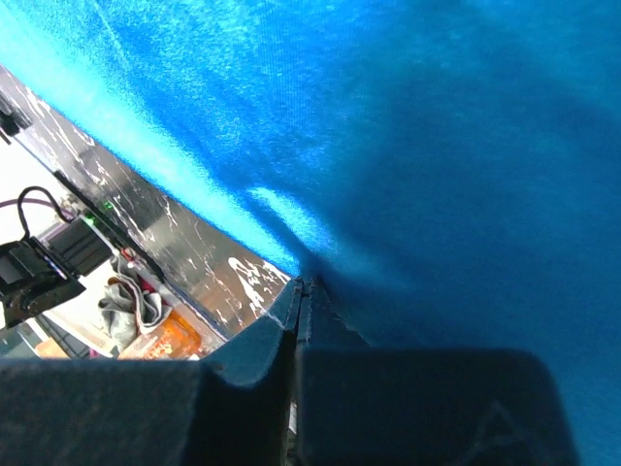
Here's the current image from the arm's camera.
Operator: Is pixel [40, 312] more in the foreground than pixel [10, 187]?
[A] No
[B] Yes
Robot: [B] Yes
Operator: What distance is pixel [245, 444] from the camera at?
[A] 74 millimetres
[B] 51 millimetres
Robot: [B] 51 millimetres
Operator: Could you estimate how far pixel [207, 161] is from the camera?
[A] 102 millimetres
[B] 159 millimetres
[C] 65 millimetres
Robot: [B] 159 millimetres
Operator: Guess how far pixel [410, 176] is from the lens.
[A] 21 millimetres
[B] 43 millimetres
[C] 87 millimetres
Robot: [C] 87 millimetres
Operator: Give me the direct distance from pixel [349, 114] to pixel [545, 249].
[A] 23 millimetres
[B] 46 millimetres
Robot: [B] 46 millimetres
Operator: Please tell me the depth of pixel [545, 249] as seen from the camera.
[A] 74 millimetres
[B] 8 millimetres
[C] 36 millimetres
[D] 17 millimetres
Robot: [A] 74 millimetres
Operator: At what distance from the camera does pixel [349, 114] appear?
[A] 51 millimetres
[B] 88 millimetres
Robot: [B] 88 millimetres
